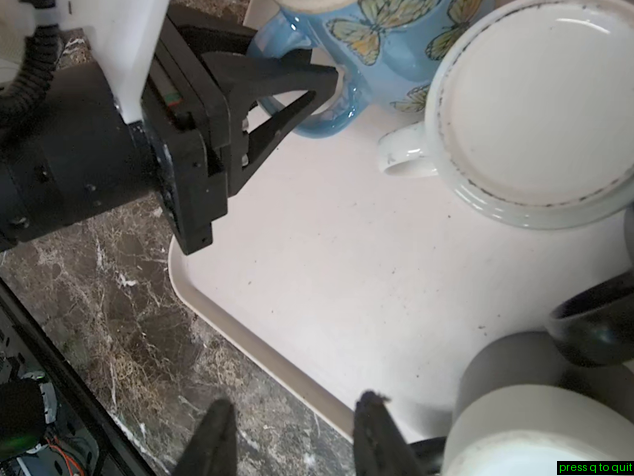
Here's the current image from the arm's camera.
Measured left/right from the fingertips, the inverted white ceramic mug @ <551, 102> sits 92 mm right.
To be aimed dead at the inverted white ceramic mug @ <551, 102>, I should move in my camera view up.
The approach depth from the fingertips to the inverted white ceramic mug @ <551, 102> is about 77 mm.
